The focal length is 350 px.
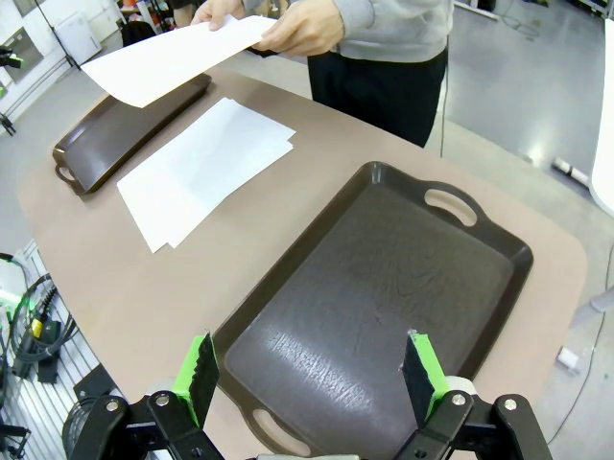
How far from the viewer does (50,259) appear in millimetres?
566

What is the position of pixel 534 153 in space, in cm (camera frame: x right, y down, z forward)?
(126.8, -48.9, 161.7)

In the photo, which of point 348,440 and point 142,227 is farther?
point 142,227

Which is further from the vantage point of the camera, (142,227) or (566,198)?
(566,198)

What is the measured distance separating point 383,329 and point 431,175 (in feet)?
0.850

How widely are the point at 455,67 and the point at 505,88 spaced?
0.377 meters

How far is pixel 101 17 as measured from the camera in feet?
10.065

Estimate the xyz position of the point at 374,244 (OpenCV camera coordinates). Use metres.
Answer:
(0.091, 0.006, 0.476)

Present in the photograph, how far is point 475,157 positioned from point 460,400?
1.823 metres

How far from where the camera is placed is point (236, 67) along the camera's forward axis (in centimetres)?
230.1

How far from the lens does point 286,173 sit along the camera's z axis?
1.853ft

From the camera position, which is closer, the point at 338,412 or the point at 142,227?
the point at 338,412

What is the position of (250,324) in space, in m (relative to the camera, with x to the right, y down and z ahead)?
(-0.077, 0.111, 0.445)

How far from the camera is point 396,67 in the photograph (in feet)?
2.112

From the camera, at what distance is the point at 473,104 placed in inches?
72.52

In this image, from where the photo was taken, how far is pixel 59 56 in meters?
2.926

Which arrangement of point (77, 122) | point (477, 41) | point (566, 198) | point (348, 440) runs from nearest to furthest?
point (348, 440) < point (77, 122) < point (566, 198) < point (477, 41)

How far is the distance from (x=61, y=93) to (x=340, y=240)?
3.937 m

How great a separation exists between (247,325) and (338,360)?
5.02 inches

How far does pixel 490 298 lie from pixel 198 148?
0.566 meters

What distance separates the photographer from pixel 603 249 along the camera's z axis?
129.1 cm

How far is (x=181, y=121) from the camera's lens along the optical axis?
2.232 feet

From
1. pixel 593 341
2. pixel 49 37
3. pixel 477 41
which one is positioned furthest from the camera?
pixel 49 37
